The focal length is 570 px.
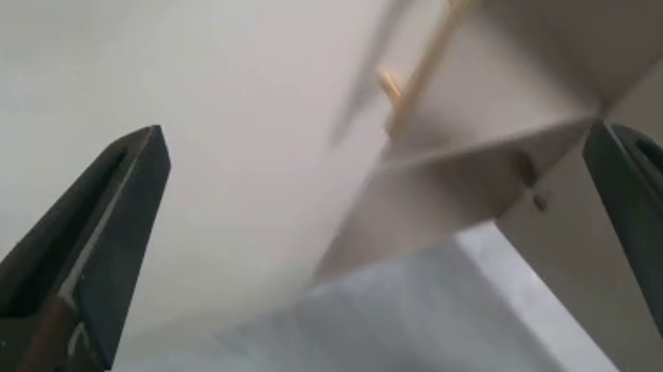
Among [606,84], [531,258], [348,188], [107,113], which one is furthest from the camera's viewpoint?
[531,258]

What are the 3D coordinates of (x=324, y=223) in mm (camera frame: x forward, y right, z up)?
(571, -7, -37)

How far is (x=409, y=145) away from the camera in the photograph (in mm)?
611

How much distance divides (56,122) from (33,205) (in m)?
0.08

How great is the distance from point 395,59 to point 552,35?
52.4 cm

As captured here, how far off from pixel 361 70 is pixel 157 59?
5.17 inches

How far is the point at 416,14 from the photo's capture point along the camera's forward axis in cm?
32.1

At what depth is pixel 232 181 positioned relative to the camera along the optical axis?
1.311 feet

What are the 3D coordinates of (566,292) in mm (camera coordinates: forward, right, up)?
(887, 369, -167)

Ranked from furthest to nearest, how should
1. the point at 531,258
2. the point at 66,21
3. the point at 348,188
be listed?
the point at 531,258, the point at 348,188, the point at 66,21

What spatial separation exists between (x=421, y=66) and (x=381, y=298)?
659 mm

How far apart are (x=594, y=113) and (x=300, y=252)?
42.7cm

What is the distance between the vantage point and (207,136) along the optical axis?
334mm

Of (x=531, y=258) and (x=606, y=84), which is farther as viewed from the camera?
(x=531, y=258)

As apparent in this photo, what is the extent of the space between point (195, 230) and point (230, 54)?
20.2 centimetres

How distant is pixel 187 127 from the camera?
12.49 inches

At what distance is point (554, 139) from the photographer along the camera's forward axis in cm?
81.8

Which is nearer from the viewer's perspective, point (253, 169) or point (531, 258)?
point (253, 169)

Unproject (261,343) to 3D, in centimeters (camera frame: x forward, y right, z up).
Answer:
(87.2, -10.6, -23.9)

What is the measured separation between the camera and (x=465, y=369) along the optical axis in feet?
3.07

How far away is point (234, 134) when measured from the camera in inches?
13.65

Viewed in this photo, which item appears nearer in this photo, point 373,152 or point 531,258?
point 373,152

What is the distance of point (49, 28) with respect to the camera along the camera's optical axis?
0.711 ft
